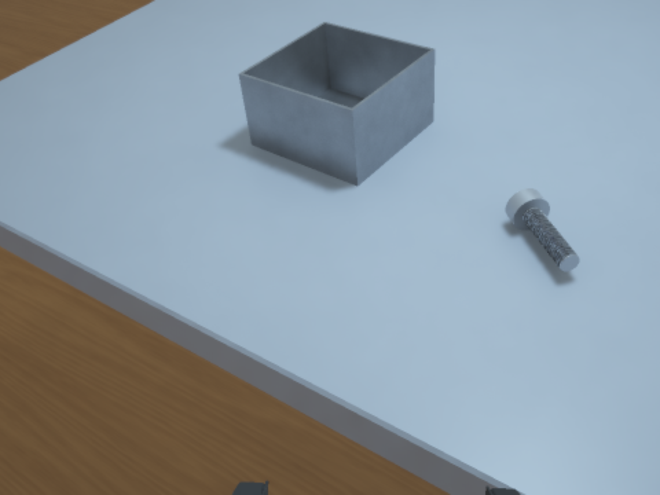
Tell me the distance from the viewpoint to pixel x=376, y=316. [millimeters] 373 mm, roughly.
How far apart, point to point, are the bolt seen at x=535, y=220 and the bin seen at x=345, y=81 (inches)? Looks like 8.4 in.
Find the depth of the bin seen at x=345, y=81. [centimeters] Close to 54.4 cm.
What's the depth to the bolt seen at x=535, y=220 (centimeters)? That's 39.7 cm.
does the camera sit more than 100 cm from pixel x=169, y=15 nope
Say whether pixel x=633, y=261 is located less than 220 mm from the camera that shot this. nope
